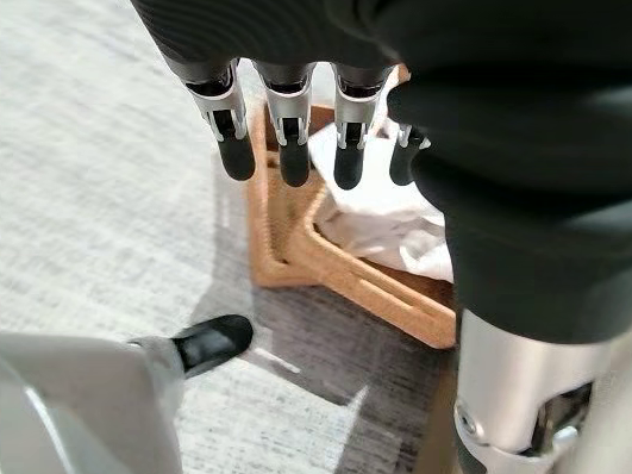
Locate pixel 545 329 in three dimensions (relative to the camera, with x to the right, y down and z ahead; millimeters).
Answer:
(39, 16, 63)

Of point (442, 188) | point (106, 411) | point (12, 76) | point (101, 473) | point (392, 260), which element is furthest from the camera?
point (12, 76)

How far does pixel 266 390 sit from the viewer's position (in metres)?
0.559

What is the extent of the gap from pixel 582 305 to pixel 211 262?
58.1 cm

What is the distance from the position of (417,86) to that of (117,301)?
0.578 meters

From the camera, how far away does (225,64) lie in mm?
117

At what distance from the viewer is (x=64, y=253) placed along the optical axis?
540 mm

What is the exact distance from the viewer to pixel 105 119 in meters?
0.625

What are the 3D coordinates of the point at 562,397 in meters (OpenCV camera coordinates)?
(0.047, 0.031, 0.070)

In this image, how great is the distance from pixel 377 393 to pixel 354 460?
0.108 metres

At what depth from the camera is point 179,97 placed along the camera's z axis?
67.9 centimetres

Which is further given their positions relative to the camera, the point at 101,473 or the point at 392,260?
the point at 392,260

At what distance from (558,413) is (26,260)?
640 mm

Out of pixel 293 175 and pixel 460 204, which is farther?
pixel 293 175

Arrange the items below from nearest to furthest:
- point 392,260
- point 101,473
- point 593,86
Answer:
point 593,86 → point 101,473 → point 392,260

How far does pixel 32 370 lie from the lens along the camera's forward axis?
0.531ft

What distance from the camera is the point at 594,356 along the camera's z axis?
2.51 inches

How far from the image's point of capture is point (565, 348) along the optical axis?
0.064 m

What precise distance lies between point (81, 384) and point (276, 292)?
0.432m

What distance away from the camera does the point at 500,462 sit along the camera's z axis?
8.6 centimetres

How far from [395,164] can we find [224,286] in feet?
1.555

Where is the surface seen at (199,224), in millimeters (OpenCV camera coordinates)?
(-192, -20, 614)

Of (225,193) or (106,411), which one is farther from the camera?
(225,193)
